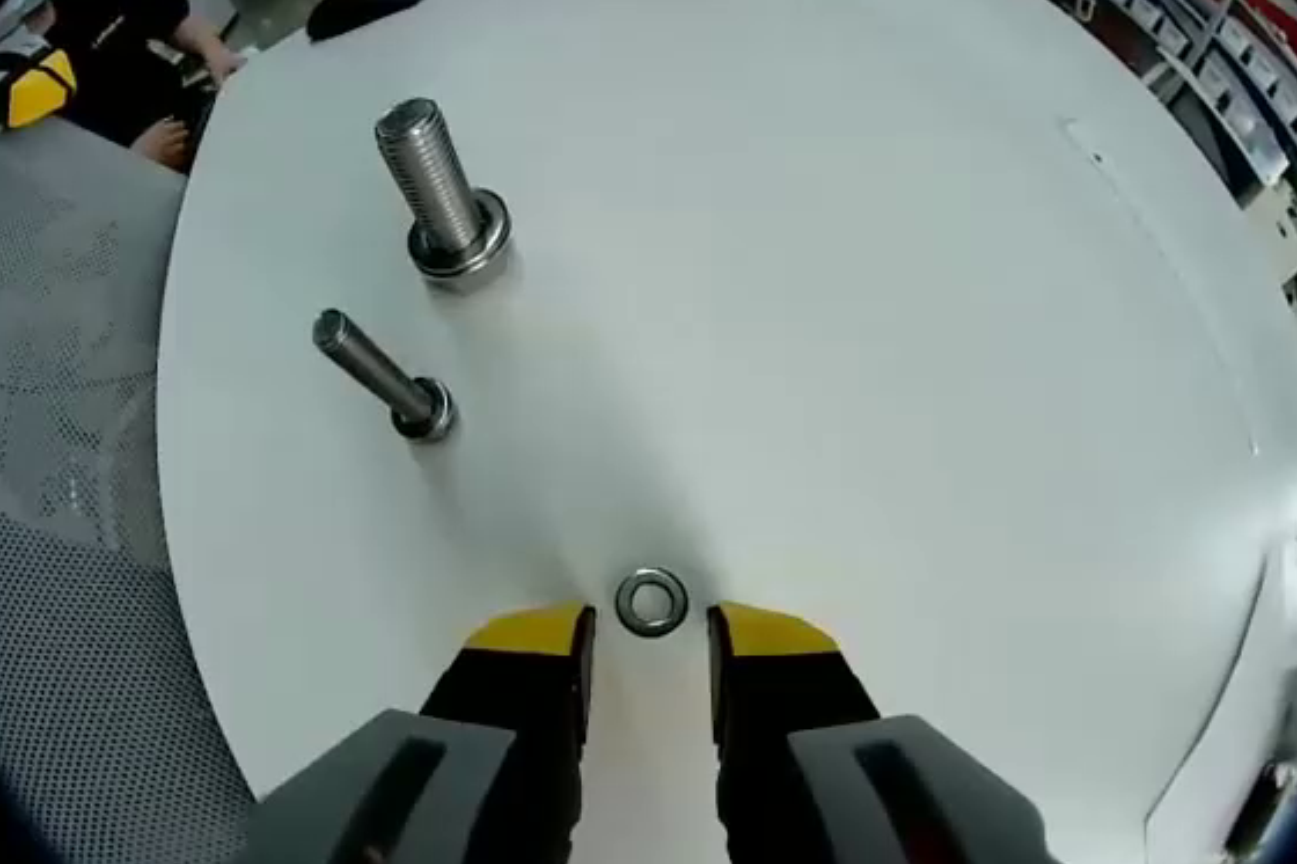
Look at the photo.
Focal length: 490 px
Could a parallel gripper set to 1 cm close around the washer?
No.

